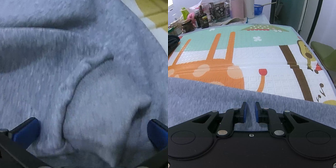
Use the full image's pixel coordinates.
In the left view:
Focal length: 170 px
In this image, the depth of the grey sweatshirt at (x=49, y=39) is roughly 16.9 cm.
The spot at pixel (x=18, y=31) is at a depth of 16.6 cm.
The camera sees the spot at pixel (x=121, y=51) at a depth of 16.2 cm.
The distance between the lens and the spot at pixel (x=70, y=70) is 16.6 cm.
